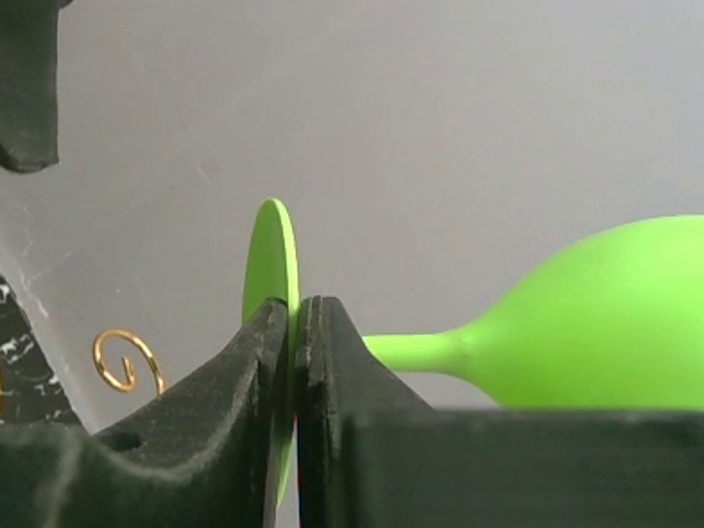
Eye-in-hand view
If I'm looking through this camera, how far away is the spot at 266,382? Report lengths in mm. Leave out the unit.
109
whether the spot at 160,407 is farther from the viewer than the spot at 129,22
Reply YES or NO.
NO
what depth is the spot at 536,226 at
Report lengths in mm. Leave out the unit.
606
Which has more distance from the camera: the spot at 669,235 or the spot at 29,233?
spot at 29,233
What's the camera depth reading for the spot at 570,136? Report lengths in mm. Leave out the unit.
593
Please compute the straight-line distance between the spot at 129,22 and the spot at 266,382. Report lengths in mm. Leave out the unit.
662
